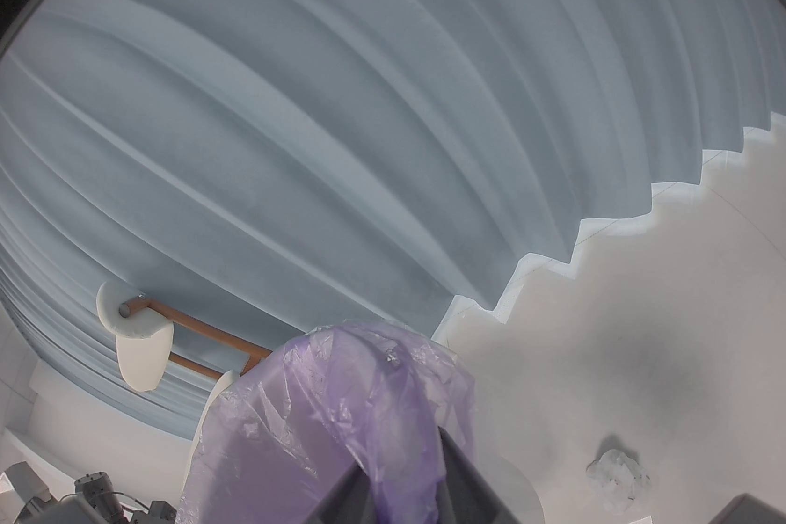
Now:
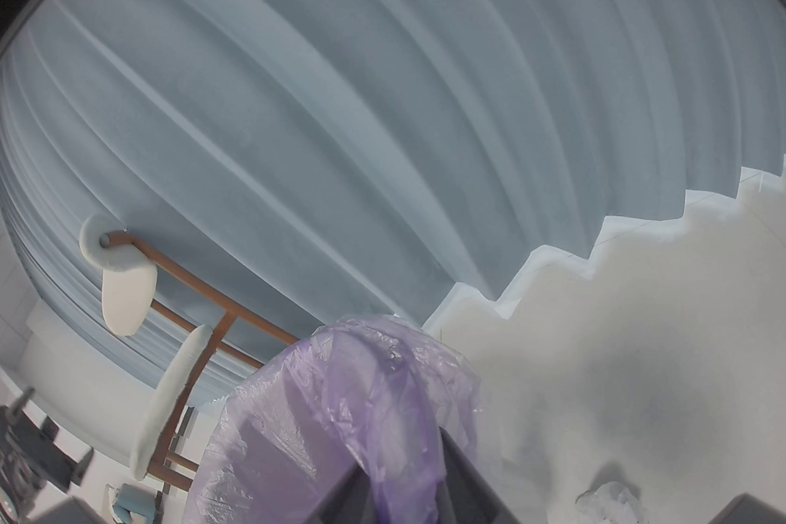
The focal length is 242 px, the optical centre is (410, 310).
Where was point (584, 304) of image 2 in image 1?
[569, 303]
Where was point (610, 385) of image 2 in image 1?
[599, 370]
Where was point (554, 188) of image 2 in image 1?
[531, 207]
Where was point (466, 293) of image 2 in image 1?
[464, 304]
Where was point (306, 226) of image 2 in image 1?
[318, 270]
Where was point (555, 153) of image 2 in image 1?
[530, 180]
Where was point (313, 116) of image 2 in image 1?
[309, 169]
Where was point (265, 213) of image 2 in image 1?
[273, 260]
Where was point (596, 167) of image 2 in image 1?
[567, 182]
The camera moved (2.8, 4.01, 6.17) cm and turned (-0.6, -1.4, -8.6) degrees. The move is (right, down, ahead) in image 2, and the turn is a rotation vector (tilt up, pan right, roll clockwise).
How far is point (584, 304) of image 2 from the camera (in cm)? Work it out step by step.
Same point in image 1: (569, 303)
Lens distortion: too large to triangulate
Depth by eye ~ 37.6 cm
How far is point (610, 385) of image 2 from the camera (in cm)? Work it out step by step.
Same point in image 1: (599, 370)
Lens distortion: too large to triangulate
Depth by eye ~ 28.4 cm
